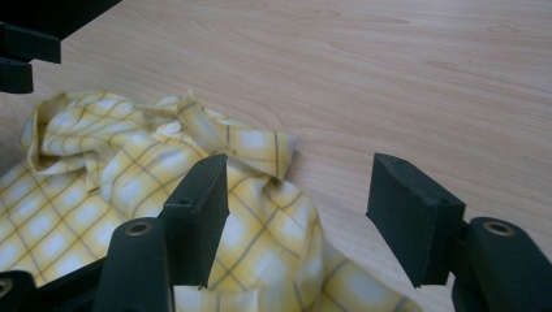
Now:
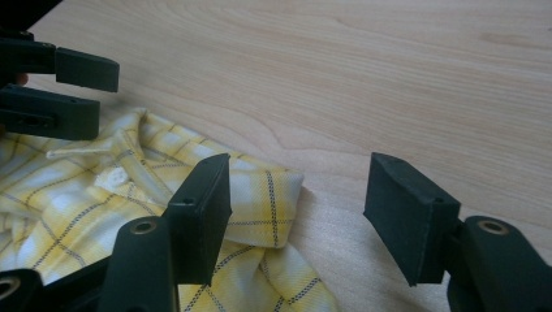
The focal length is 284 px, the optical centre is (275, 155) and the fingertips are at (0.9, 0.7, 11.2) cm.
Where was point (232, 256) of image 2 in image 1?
[249, 177]
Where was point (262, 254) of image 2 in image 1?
[267, 180]
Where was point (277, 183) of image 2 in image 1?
[281, 140]
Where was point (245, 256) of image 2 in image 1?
[257, 178]
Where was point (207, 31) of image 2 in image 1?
[230, 44]
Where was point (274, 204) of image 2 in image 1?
[277, 150]
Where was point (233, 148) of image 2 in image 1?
[247, 124]
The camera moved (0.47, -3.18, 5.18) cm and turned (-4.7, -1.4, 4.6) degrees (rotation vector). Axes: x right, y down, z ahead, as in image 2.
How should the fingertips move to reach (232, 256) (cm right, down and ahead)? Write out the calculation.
In image 1: (249, 177)
Lens distortion: small
Corrected for the turn = (249, 177) rotated by (4.7, 1.4, -4.6) degrees = (257, 155)
Parallax in y = 155 − 256 = -101 px
Pixels from centre = 155 − 155 = 0 px
Depth = (focal length × move down − pixels from centre × move ahead) / parallax = (284 × (-3.18) − 0 × 5.18) / (-101) = (-903.12 − 0) / (-101) = -903.12 / (-101) = 8.9 cm
Right of the camera = (x − centre x) × depth / focal length = (232 − 275) × 8.9 / 284 = -1.3 cm
Down from the camera = (y − centre y) × depth / focal length = (256 − 155) × 8.9 / 284 = 3.2 cm
From the fingertips = (right, down, depth) − fingertips = (-1.3, 3.2, 8.9) − (0.9, 0.7, 11.2) = (-2.2, 2.5, -2.3) cm
Between the fingers? maybe
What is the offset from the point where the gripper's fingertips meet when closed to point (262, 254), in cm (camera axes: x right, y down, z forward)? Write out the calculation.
In image 1: (267, 180)
Lens distortion: small
Corrected for the turn = (267, 180) rotated by (4.7, 1.4, -4.6) degrees = (275, 157)
Parallax in y = 157 − 254 = -97 px
Pixels from centre = 157 − 155 = 2 px
Depth = (focal length × move down − pixels from centre × move ahead) / parallax = (284 × (-3.18) − 2 × 5.18) / (-97) = (-903.12 − 10.36) / (-97) = -913.48 / (-97) = 9.4 cm
Right of the camera = (x − centre x) × depth / focal length = (262 − 275) × 9.4 / 284 = -0.4 cm
Down from the camera = (y − centre y) × depth / focal length = (254 − 155) × 9.4 / 284 = 3.3 cm
From the fingertips = (right, down, depth) − fingertips = (-0.4, 3.3, 9.4) − (0.9, 0.7, 11.2) = (-1.3, 2.6, -1.8) cm
Between the fingers? no
